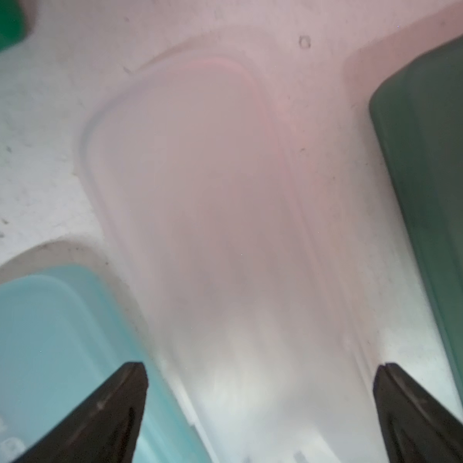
the teal case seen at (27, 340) L-R distance from jaws ... 10.0 cm to the left
remaining end effector advance to the teal case ... 1.3 cm
